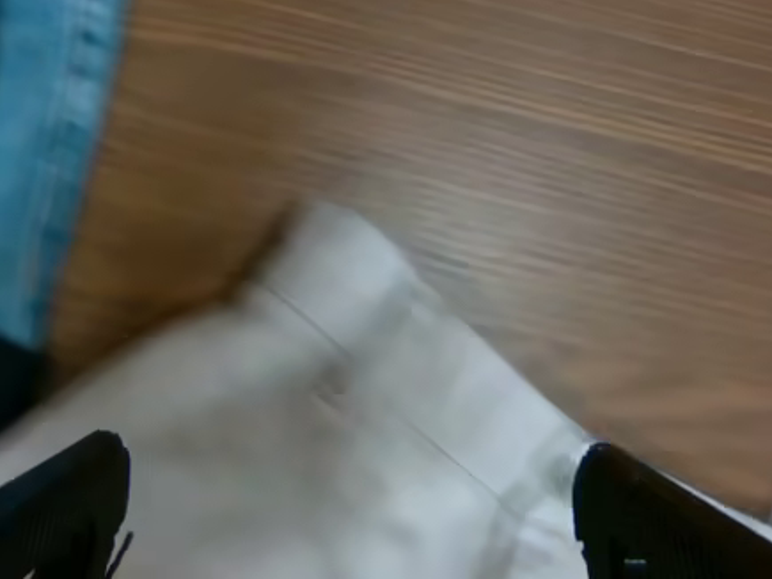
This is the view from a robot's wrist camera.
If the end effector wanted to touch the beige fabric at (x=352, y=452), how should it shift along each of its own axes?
Left: 0.1in / down: 4.0in / forward: 4.2in.
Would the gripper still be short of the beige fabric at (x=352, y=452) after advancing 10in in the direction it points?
No.
